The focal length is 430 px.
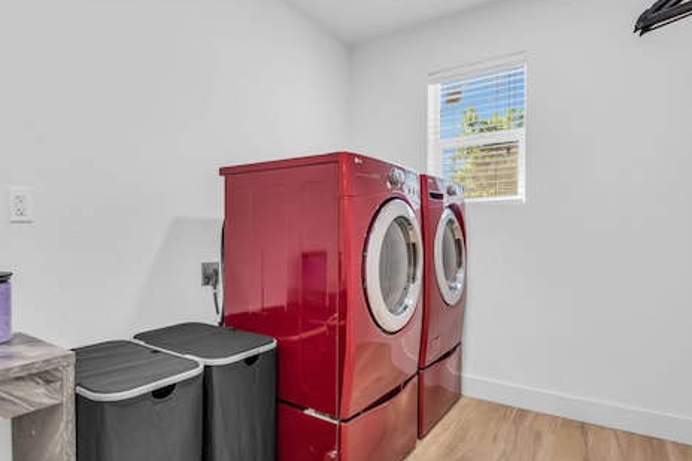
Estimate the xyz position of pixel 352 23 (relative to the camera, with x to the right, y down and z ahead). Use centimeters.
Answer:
(3, -144, 305)

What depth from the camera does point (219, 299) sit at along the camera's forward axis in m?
2.16

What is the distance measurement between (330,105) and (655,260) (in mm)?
2176

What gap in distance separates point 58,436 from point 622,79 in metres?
3.01

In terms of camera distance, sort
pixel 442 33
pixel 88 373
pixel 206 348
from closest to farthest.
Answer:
pixel 88 373
pixel 206 348
pixel 442 33

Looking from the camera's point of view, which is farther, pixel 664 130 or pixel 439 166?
pixel 439 166

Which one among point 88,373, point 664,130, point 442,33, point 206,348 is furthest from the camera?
point 442,33

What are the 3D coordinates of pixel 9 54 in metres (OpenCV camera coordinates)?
(-1.16, -0.60, 1.36)

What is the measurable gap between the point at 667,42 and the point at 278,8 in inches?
82.7

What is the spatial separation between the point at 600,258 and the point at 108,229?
2.54 metres

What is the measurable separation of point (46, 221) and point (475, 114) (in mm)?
2543

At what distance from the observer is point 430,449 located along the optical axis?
2136 millimetres

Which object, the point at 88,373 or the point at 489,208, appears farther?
the point at 489,208

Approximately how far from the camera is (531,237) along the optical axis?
271 cm

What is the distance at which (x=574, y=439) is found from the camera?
233 cm

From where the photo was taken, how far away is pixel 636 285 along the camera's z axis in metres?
2.47

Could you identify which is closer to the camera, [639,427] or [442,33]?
[639,427]

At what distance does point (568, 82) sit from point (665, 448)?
1.99 metres

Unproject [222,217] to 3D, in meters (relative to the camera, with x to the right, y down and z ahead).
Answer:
(-0.66, -0.07, 2.20)

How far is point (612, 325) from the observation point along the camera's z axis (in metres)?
2.52

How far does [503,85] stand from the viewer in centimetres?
287

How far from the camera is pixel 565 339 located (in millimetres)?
2621

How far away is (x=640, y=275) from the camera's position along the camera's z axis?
8.07 feet
